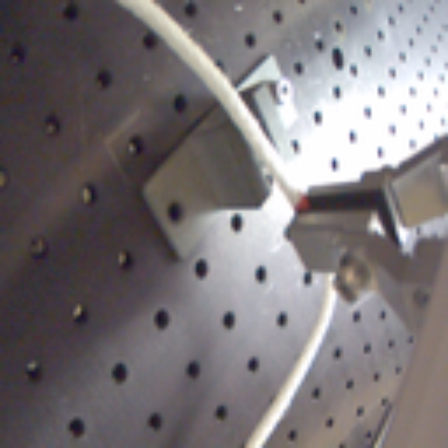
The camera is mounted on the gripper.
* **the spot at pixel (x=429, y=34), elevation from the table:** 0.0 cm
